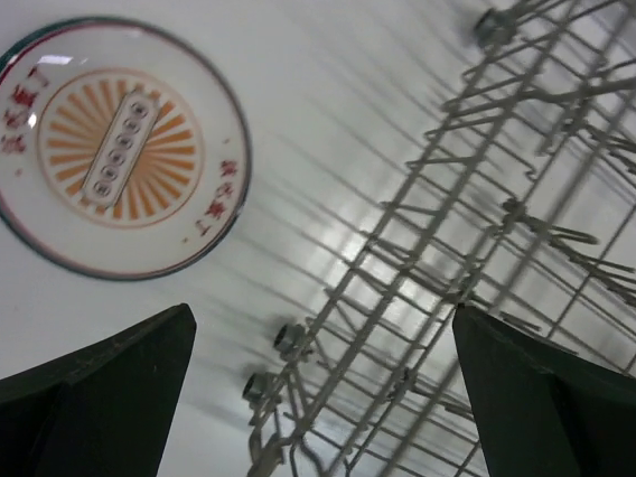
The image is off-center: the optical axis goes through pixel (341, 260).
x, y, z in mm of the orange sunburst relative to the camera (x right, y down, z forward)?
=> [-147, -66, 363]
